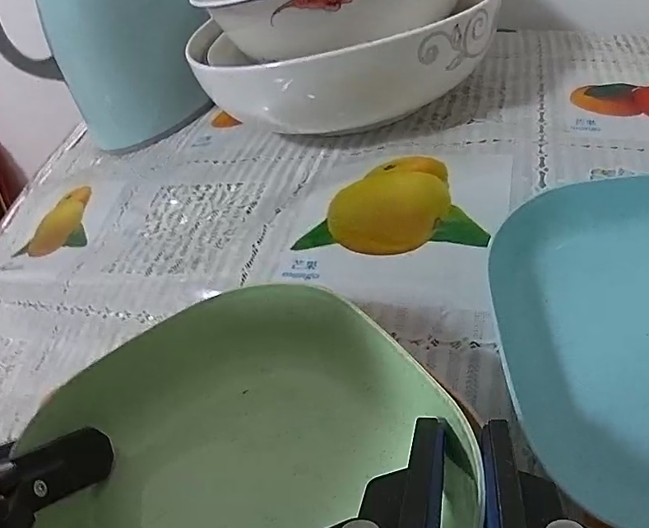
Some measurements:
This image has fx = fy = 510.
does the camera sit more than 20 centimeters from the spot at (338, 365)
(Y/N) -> N
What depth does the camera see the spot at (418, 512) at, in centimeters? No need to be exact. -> It's roughly 8 centimeters from the lens.
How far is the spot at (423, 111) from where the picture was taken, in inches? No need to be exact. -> Depth: 11 inches.
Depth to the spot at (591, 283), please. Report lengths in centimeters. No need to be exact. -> 17 centimeters, roughly.
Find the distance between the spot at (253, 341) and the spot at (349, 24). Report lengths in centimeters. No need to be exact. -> Best guess: 16 centimeters.
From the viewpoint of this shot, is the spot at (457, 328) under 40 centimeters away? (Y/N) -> Y
